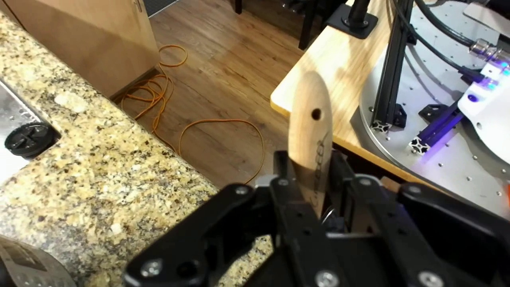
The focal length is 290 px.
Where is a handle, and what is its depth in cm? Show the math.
Pixel: (310, 126)
Edges: (288, 142), (331, 145)
Span in pixels = √((331 - 288)² + (145 - 142)²) = 43 px
Actual span ≈ 2.2 cm
Depth = focal length · actual span / span in pixels = 290 · 2.2 / 43 = 14.8 cm
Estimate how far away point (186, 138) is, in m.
1.470
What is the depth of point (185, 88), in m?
1.636
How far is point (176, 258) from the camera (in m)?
0.084
